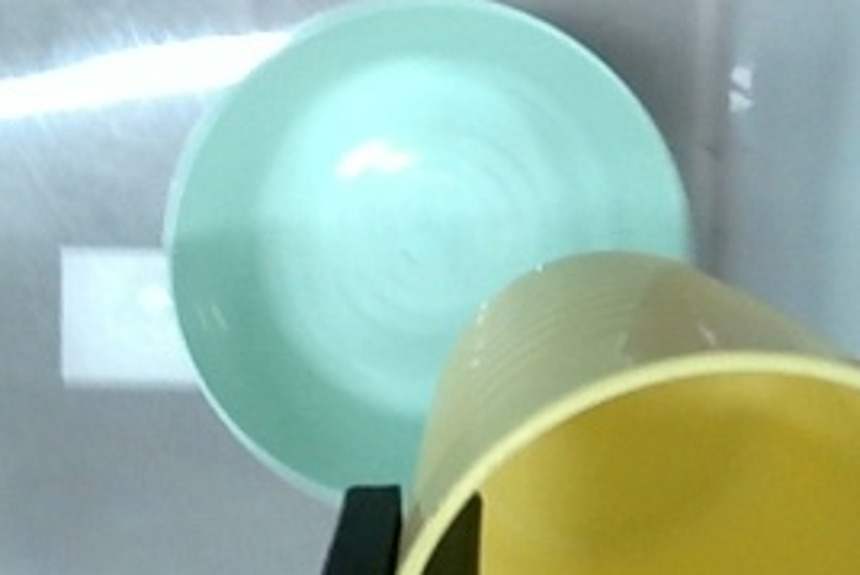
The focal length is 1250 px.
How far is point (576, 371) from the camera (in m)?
0.135
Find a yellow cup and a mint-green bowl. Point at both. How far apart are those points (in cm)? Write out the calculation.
Yellow cup: pixel (752, 512), depth ≈ 19.7 cm
Mint-green bowl: pixel (399, 226), depth ≈ 32.2 cm
Offset in the image plane ≈ 7.4 cm
Depth offset = 32.2 - 19.7 = 12.5 cm
Distance = sqrt(offset in the image plane^2 + depth offset^2) = sqrt(7.4^2 + 12.5^2) = 14.5 cm
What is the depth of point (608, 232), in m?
0.312
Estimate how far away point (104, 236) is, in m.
0.326
